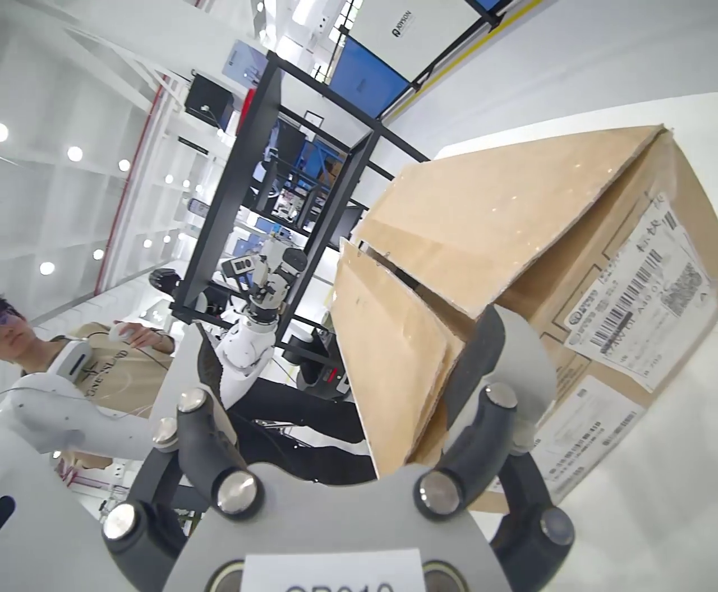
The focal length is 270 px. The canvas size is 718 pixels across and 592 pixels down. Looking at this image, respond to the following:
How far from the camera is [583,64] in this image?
1128 millimetres

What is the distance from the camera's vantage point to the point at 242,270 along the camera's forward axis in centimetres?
56.1

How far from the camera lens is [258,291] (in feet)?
1.72

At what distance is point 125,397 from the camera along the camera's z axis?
2.466 ft

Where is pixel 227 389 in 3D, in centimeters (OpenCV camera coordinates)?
(-26.4, 21.3, 58.6)

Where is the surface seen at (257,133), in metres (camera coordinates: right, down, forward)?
(-0.274, -0.469, 0.790)

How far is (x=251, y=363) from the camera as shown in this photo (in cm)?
58.2

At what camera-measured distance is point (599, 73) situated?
40.33 inches

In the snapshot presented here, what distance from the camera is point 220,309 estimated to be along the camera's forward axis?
1.47m

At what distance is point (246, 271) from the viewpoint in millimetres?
562

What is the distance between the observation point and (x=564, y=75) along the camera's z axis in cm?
121.6

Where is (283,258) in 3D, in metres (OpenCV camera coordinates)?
(-0.132, -0.063, 0.542)
